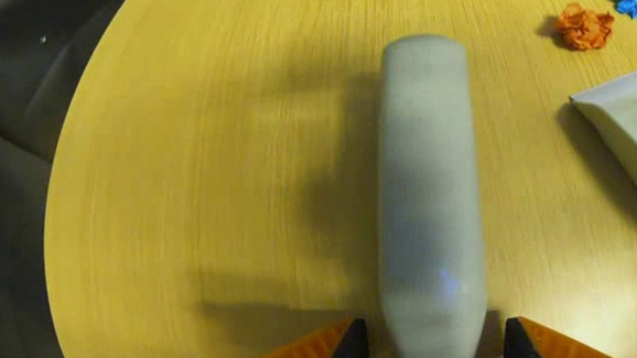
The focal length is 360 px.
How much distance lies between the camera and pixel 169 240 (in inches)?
7.36

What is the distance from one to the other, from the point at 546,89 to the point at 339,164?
4.56 inches

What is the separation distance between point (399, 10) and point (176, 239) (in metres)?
0.20

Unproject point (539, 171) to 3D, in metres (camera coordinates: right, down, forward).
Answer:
(0.102, -0.004, 0.140)

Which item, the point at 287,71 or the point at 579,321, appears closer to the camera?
the point at 579,321

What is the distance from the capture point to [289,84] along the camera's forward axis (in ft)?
0.62

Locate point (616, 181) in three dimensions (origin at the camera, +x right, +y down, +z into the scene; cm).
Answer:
(14.2, 0.2, 12.6)

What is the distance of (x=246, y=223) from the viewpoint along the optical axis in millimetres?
174

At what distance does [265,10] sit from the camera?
0.21 metres

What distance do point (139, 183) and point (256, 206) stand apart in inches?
3.51

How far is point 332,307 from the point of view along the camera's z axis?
152 mm

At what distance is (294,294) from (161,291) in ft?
0.28

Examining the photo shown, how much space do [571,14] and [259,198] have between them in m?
0.21

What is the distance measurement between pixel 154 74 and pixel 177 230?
0.410 feet

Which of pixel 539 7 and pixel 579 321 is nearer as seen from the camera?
pixel 579 321

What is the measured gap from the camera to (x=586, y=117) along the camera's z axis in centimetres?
13.5

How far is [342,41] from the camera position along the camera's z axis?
18.8cm

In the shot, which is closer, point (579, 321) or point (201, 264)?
point (579, 321)

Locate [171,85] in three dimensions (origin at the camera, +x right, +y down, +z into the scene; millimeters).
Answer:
(-103, -67, 215)

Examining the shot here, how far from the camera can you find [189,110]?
0.670ft

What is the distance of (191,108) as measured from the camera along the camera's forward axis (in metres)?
0.20
